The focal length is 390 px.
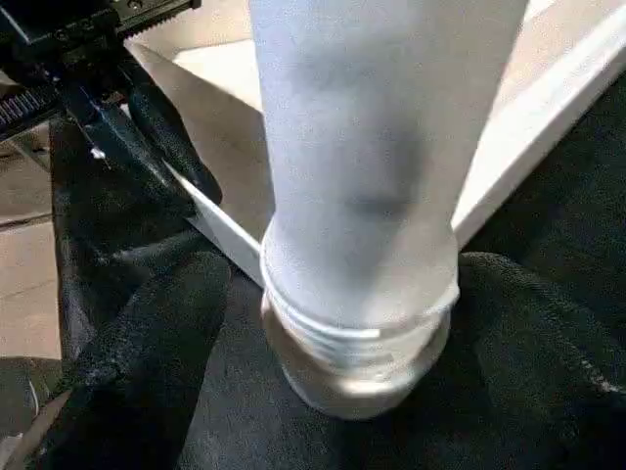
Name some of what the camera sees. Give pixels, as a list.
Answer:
- standing leg (362, 196)

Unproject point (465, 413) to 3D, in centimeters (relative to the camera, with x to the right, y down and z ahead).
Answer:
(4.9, 5.6, 12.4)

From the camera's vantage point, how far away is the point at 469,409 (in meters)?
0.125

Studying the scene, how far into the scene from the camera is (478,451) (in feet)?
0.384

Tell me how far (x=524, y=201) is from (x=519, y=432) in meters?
0.107

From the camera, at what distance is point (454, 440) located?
11.9 cm

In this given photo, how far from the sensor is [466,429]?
12.1cm

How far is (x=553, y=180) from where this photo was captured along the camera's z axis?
19.1 cm

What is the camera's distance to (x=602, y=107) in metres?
0.222

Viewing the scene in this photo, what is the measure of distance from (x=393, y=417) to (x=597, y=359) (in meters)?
0.078

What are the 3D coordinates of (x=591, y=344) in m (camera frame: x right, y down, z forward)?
(0.046, 0.017, 0.063)

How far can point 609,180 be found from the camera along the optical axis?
188 mm

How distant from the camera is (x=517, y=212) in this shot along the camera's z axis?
0.587 ft
